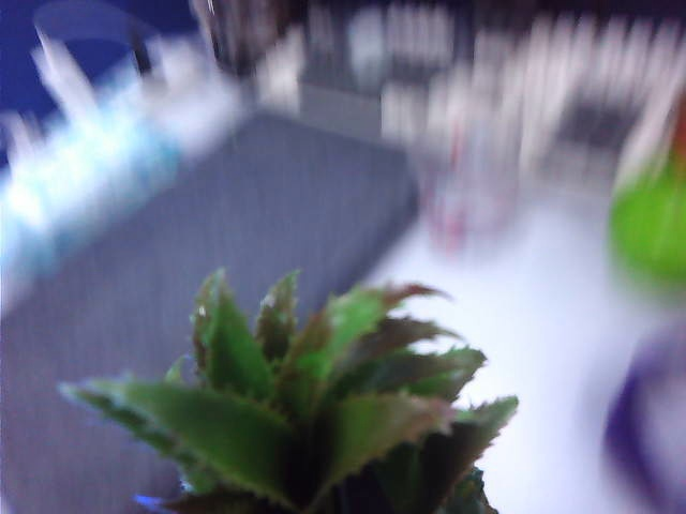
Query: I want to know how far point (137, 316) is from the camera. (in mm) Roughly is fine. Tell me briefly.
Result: Estimated at 423 mm.
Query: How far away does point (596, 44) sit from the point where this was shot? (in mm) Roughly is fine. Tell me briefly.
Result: The depth is 462 mm.
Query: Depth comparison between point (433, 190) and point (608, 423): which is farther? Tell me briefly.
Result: Point (433, 190) is the farther one.
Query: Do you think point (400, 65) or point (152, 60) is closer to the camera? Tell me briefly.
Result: Point (400, 65) is nearer the lens.
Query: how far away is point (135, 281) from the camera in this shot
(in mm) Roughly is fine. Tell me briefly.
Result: It's 454 mm away.
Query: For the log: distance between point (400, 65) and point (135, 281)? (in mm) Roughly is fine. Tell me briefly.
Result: About 351 mm apart.
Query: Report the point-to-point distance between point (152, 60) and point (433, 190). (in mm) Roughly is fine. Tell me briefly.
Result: Best guess: 577 mm.
